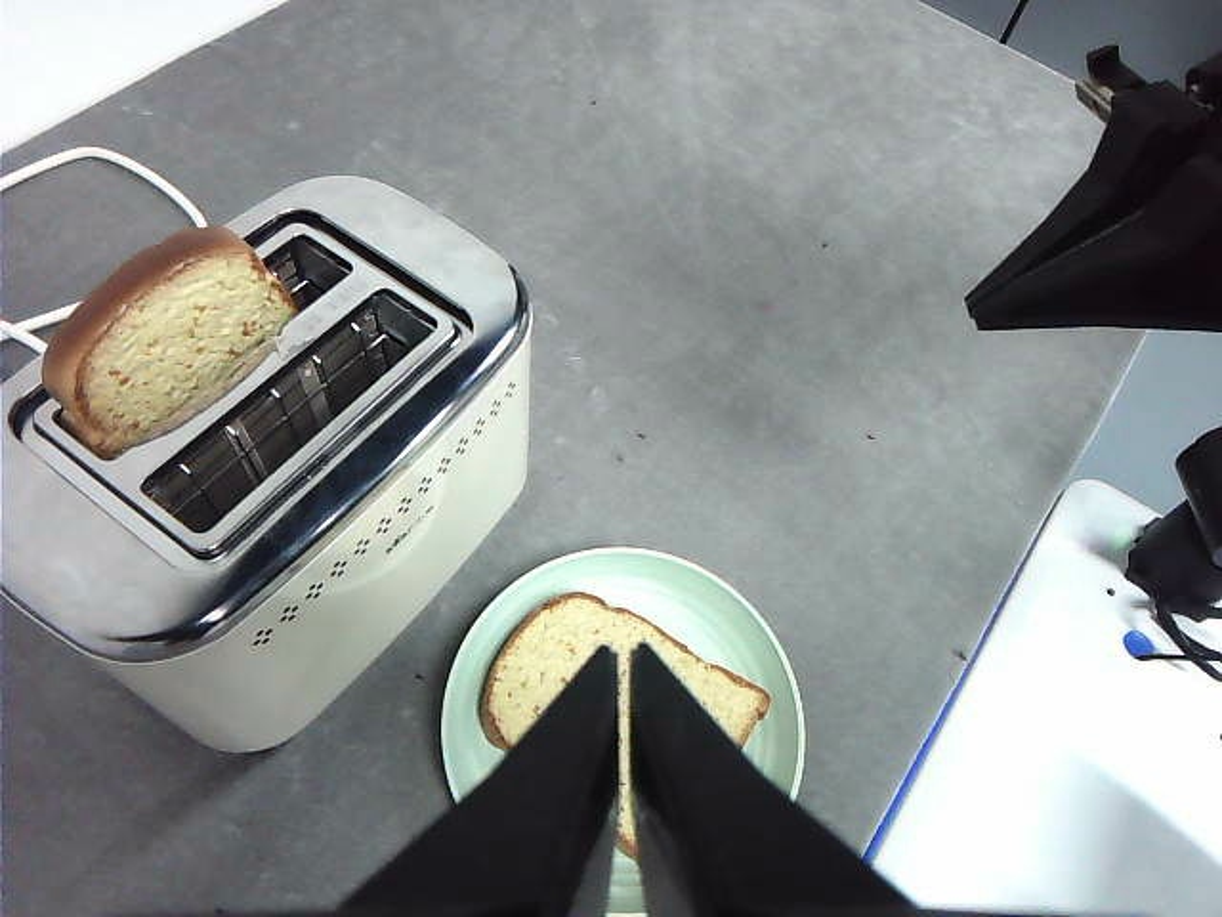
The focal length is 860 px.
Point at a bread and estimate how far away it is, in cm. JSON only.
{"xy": [188, 316], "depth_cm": 37.0}
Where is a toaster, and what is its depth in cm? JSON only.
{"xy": [239, 562], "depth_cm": 33.8}
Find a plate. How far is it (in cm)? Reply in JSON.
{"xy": [669, 591], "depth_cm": 54.7}
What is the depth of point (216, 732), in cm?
42.8
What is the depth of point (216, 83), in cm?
75.0
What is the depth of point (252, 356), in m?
0.392
